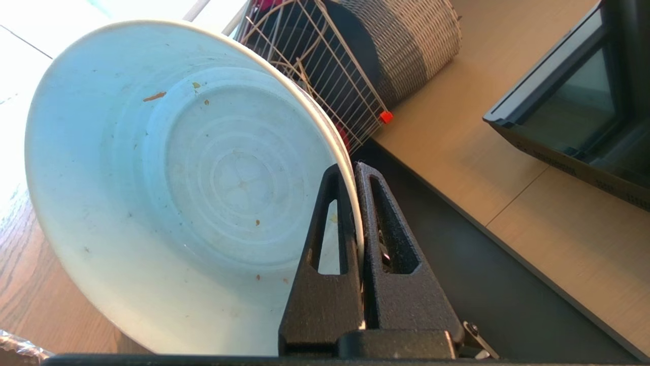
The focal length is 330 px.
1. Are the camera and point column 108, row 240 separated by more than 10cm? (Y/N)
Y
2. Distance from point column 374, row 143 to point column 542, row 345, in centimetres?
about 70.4cm
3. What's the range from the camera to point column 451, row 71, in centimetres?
about 101.4cm
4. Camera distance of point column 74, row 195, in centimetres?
about 13.3cm
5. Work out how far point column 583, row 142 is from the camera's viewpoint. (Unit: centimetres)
about 60.8cm
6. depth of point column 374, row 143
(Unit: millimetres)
about 1093mm
